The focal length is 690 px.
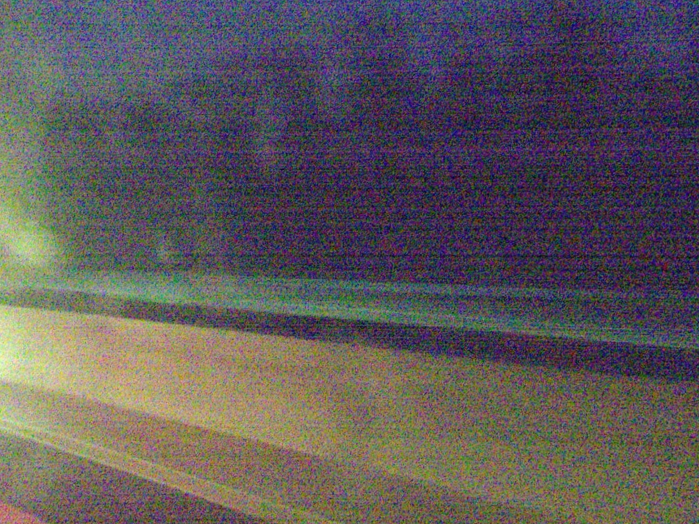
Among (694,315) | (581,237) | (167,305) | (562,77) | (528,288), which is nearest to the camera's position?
(167,305)

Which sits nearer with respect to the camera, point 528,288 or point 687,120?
point 528,288

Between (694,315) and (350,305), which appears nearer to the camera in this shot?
(350,305)

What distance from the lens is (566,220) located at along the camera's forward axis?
177ft

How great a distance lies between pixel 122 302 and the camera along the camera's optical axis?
247 inches

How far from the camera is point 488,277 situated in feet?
75.0

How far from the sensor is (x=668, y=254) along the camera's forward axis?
28678 millimetres

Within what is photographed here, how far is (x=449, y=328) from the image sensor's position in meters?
5.39

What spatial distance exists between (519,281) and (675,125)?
35.1m

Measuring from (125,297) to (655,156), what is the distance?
70722 millimetres

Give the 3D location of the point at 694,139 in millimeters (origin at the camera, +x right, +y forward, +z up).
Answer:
(23400, 51283, 8291)

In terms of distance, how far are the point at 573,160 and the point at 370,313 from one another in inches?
1927

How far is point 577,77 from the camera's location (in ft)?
162

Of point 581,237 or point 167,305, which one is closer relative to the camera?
point 167,305

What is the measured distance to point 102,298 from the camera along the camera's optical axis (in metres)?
6.19

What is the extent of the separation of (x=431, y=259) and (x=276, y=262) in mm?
28026

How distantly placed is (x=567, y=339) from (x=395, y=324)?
124 centimetres

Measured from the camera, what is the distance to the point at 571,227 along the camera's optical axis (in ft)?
177

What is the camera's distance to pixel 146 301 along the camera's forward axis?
22.5 feet

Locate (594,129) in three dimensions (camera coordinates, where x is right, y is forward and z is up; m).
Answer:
(16.46, 49.76, 8.90)

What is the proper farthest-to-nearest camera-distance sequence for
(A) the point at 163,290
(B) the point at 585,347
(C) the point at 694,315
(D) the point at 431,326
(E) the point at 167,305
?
(C) the point at 694,315 > (E) the point at 167,305 > (A) the point at 163,290 > (D) the point at 431,326 > (B) the point at 585,347

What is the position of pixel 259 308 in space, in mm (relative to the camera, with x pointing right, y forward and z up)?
(-824, 6204, -407)

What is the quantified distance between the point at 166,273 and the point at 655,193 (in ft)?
230
